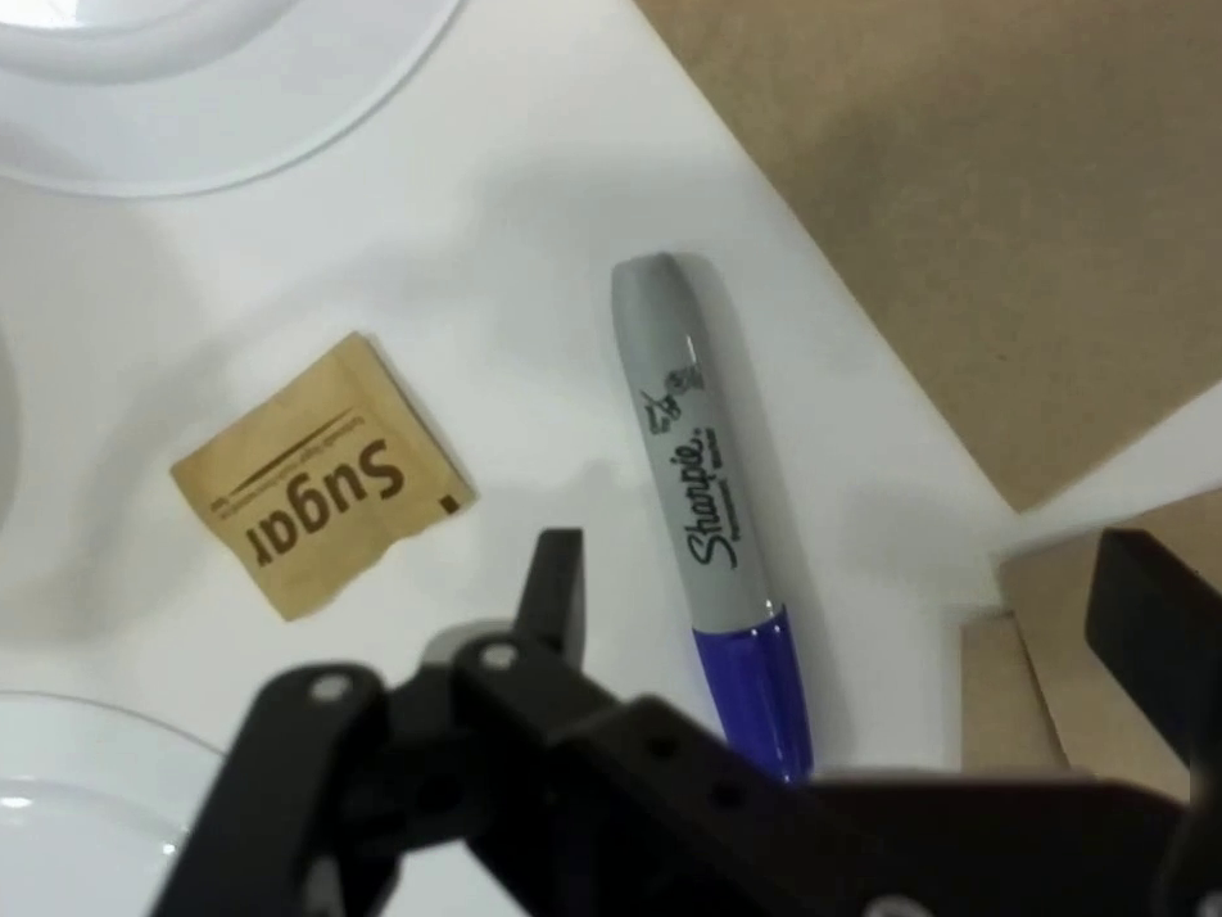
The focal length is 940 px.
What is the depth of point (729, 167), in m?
0.202
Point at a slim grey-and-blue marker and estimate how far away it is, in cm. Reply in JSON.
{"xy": [709, 506], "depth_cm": 21.3}
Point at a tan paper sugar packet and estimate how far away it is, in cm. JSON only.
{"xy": [324, 478], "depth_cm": 22.5}
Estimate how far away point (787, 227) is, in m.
0.205
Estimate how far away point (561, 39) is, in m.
0.197
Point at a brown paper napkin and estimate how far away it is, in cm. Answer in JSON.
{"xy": [1036, 224], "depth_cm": 20.1}
